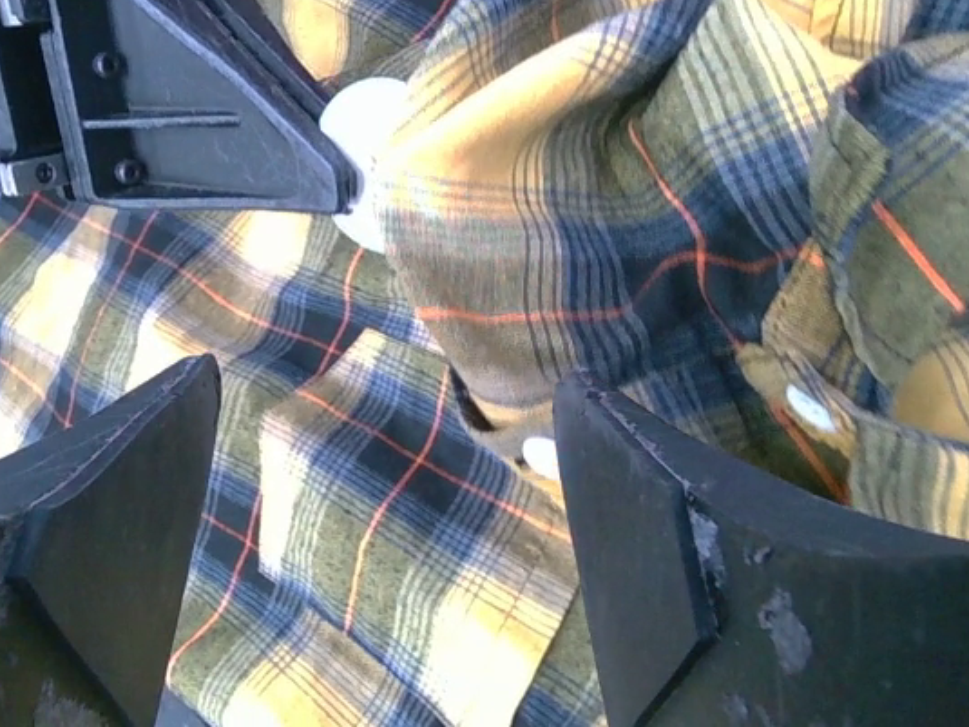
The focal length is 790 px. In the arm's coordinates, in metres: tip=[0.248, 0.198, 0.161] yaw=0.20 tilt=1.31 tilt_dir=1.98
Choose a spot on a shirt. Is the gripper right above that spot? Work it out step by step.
Shirt: pixel (386, 472)
Going straight down, the gripper lands at: (639, 465)
Gap right in the image ≈ -0.099 m
Gap up in the image ≈ 0.005 m
Image right, in the arm's axes = (cos(yaw), sin(yaw)) = (cos(0.20), sin(0.20)) = (0.980, 0.199)
Image up, in the arm's axes = (-sin(yaw), cos(yaw)) = (-0.199, 0.980)
Move = gap right × image right + gap up × image up = -0.099 × (0.980, 0.199) + 0.005 × (-0.199, 0.980) = (-0.098, -0.015) m
Goal = tip + move = (0.248, 0.198) + (-0.098, -0.015) = (0.150, 0.183) m
Distance to move = √((-0.098)² + (-0.015)²) = 0.099 m
Lined up (within 0.02 m)? 0.099 ≥ 0.02, so no
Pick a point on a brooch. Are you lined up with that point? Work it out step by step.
Brooch: pixel (359, 129)
Going straight down, the gripper lands at: (639, 465)
Gap right in the image ≈ -0.018 m
Gap up in the image ≈ 0.069 m
Image right, in the arm's axes = (cos(yaw), sin(yaw)) = (cos(0.20), sin(0.20)) = (0.980, 0.199)
Image up, in the arm's axes = (-sin(yaw), cos(yaw)) = (-0.199, 0.980)
Move = gap right × image right + gap up × image up = -0.018 × (0.980, 0.199) + 0.069 × (-0.199, 0.980) = (-0.031, 0.064) m
Goal = tip + move = (0.248, 0.198) + (-0.031, 0.064) = (0.217, 0.262) m
Distance to move = √((-0.031)² + 0.064²) = 0.071 m
Lined up (within 0.02 m)? 0.071 ≥ 0.02, so no
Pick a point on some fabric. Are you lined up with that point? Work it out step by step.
Fabric: pixel (638, 184)
Going straight down, the gripper lands at: (639, 465)
Gap right in the image ≈ 0.033 m
Gap up in the image ≈ 0.059 m
Image right, in the arm's axes = (cos(yaw), sin(yaw)) = (cos(0.20), sin(0.20)) = (0.980, 0.199)
Image up, in the arm's axes = (-sin(yaw), cos(yaw)) = (-0.199, 0.980)
Move = gap right × image right + gap up × image up = 0.033 × (0.980, 0.199) + 0.059 × (-0.199, 0.980) = (0.021, 0.064) m
Goal = tip + move = (0.248, 0.198) + (0.021, 0.064) = (0.269, 0.262) m
Distance to move = √(0.021² + 0.064²) = 0.067 m
Lined up (within 0.02 m)? 0.067 ≥ 0.02, so no
